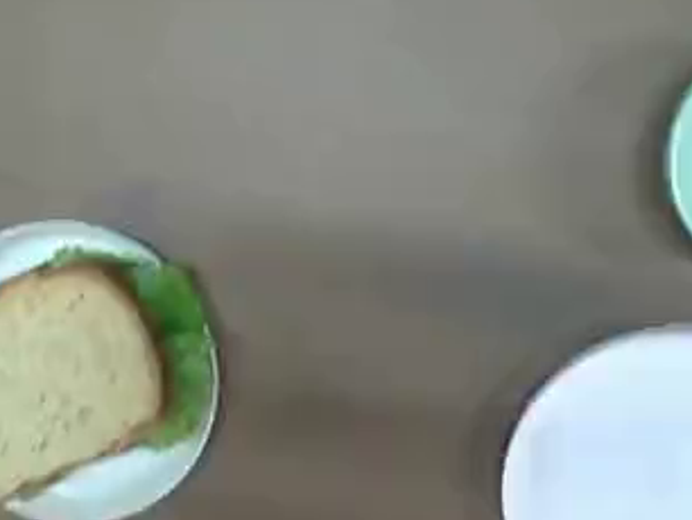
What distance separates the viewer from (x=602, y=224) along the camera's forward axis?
50.4 cm

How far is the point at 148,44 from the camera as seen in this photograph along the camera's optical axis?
497 mm

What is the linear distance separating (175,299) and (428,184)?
0.16 meters

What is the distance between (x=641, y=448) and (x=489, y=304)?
120 millimetres

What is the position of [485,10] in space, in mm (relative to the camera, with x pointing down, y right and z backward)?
(-134, 73, -491)

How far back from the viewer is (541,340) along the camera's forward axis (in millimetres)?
512

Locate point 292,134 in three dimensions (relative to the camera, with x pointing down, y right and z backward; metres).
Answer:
(-0.070, -0.031, -0.501)

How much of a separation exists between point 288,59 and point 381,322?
158mm

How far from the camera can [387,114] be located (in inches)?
19.63

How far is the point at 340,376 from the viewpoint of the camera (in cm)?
51.7

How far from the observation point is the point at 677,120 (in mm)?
463

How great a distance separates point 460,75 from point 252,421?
9.13 inches

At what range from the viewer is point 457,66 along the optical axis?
495 millimetres

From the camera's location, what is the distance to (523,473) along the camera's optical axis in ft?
1.67

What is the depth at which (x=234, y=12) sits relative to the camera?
49.4 cm

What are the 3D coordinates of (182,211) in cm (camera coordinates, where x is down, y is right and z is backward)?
(-2.8, -9.6, -50.7)

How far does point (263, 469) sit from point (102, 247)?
0.17m

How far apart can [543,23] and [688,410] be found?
23.0 cm
